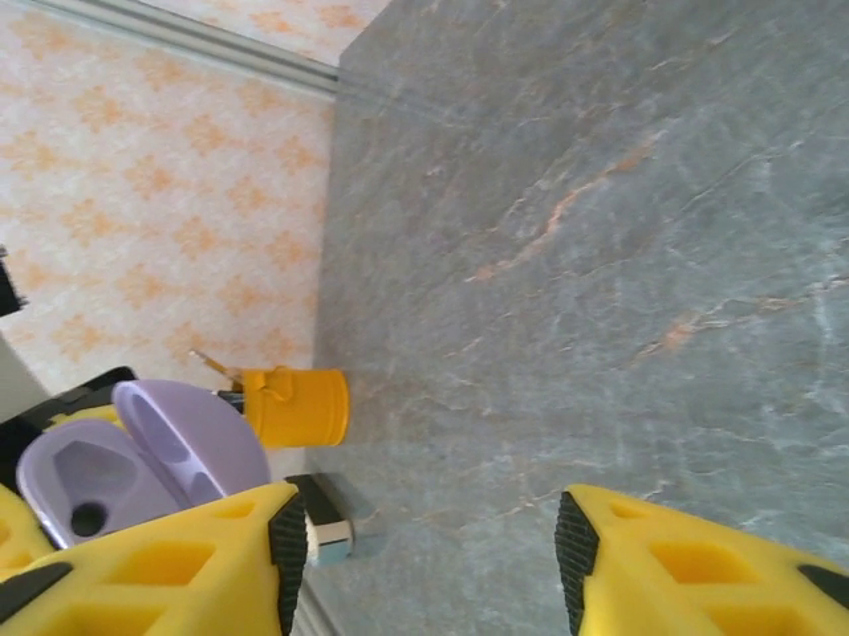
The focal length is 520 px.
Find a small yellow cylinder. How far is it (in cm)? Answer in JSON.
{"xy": [295, 406], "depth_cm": 56.2}
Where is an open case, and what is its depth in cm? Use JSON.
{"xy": [94, 477], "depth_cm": 11.3}
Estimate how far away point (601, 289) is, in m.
0.292
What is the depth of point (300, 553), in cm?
9.0
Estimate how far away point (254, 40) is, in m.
0.699
